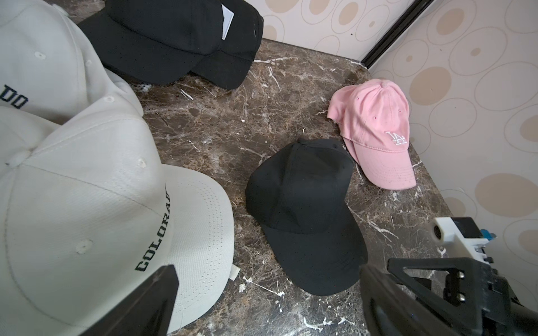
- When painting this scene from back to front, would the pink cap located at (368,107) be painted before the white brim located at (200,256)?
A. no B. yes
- B.
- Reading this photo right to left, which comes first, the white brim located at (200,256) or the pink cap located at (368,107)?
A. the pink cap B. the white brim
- A.
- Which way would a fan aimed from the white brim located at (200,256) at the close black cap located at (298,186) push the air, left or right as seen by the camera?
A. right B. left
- A.
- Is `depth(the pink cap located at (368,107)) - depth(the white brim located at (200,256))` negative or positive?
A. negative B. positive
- B.
